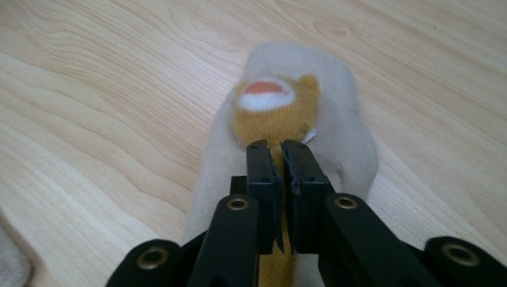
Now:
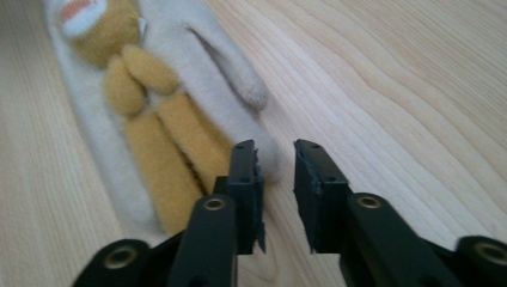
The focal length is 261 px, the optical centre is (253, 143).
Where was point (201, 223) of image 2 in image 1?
on the gripper
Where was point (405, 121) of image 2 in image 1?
[172, 216]
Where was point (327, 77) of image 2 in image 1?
[99, 193]
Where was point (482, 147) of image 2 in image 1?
hidden
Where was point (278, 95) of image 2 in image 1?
[54, 229]
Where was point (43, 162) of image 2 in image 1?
out of view
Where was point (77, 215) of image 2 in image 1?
out of view
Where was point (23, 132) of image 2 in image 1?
out of view
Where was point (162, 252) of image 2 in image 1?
on the gripper
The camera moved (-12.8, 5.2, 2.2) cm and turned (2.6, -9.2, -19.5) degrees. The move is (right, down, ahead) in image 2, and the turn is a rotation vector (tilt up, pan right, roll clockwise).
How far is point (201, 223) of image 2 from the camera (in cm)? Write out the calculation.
In image 1: it moves with the camera, so can't triangulate
Depth by eye ≈ 6.0 cm
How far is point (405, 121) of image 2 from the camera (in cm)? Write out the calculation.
In image 1: (172, 216)
Lens distortion: small
Without the rotation = (172, 216) rotated by (-2.6, 9.2, 19.5) degrees = (194, 202)
Parallax in x = 194 - 405 = -211 px
Pixels from centre = 194 - 253 = -59 px
Depth = (focal length × move right - pixels from centre × move ahead) / parallax = (261 × (-12.8) - (-59) × 2.2) / (-211) = (-3340.8 - (-129.8)) / (-211) = -3211 / (-211) = 15.2 cm
